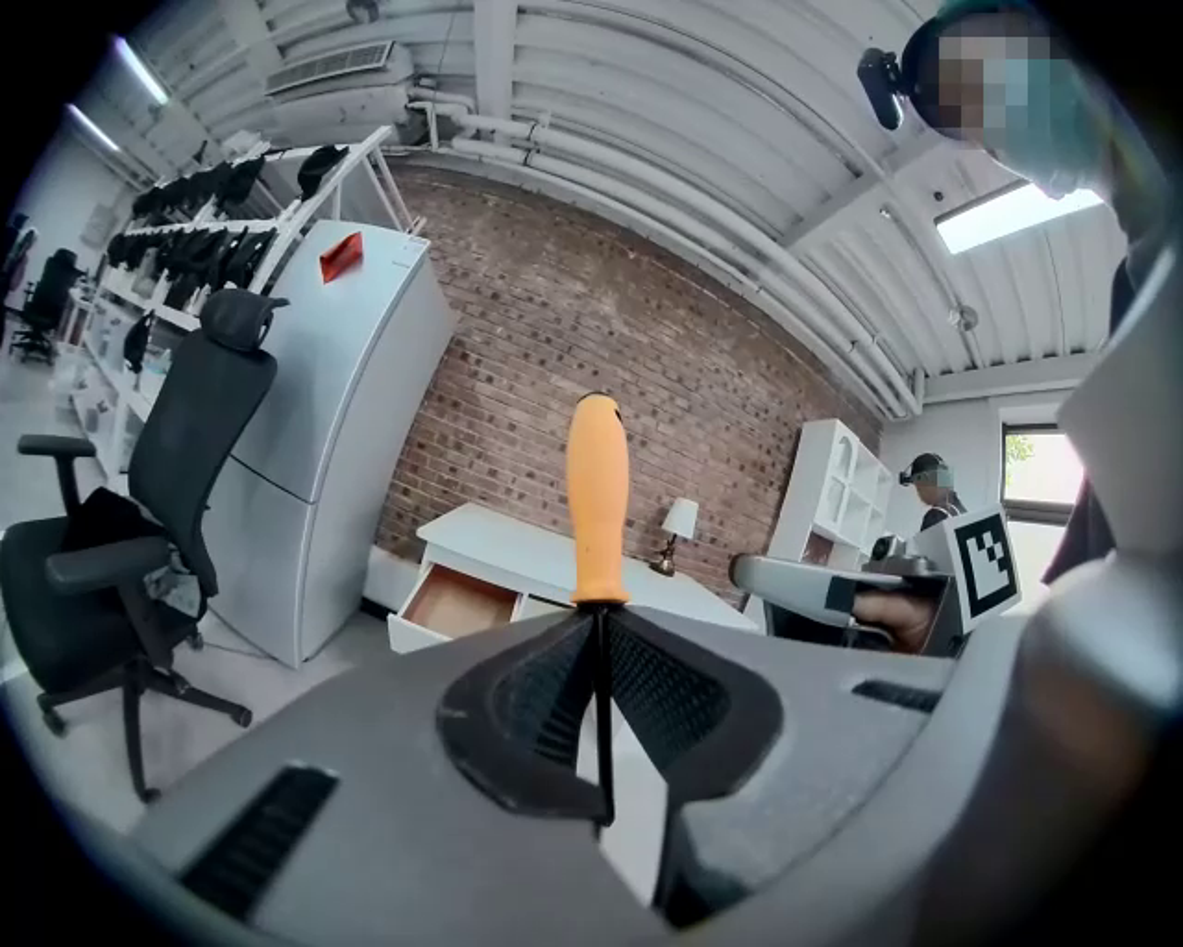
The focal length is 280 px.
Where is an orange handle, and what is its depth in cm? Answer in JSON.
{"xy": [597, 448], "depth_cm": 11.4}
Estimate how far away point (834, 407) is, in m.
1.83
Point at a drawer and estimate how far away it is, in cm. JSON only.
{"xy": [450, 607], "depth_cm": 78.1}
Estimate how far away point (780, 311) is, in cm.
150.6
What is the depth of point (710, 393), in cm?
153.9
